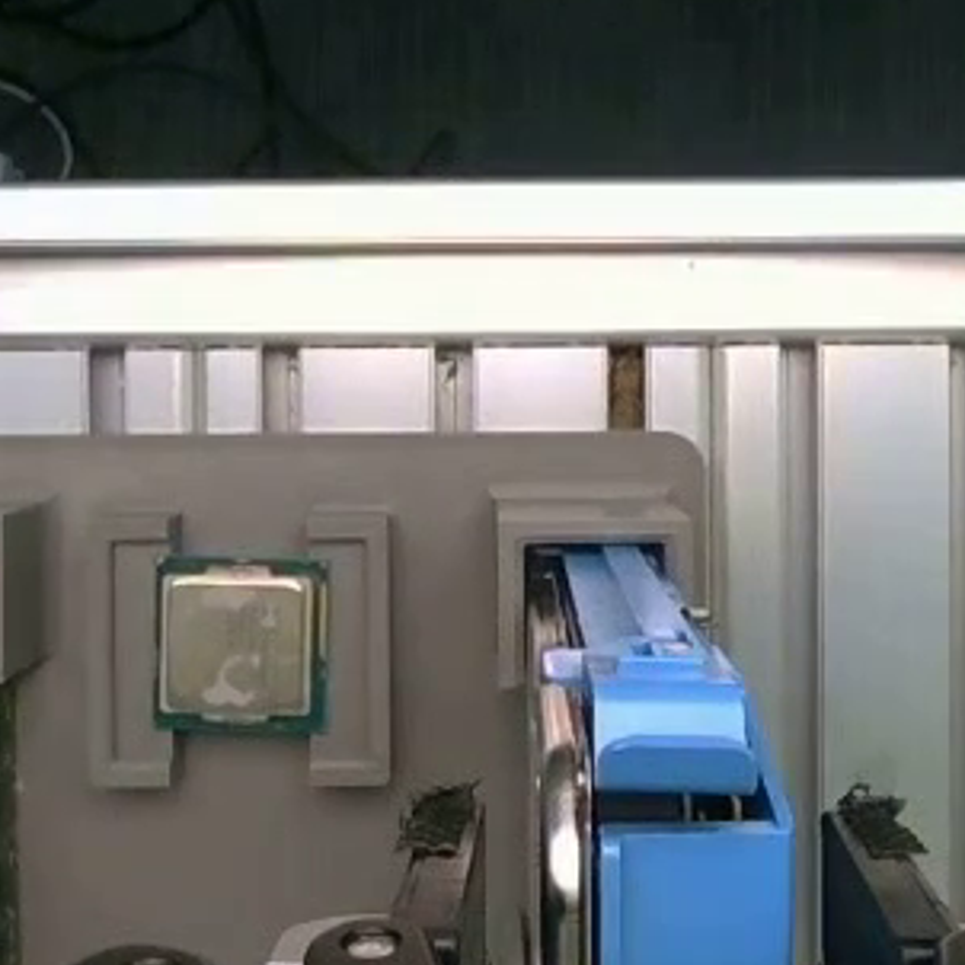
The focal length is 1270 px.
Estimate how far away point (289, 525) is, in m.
0.278
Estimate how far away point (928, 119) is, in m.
1.119
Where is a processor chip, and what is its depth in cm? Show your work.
Pixel: (238, 621)
Opposite edges: (241, 560), (241, 730)
Apparent size = 730 − 560 = 170 px
Physical size ≈ 3.7 cm
Distance = focal length × physical size / apparent size = 1270 × 3.7 / 170 = 27.6 cm
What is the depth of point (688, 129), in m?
1.112
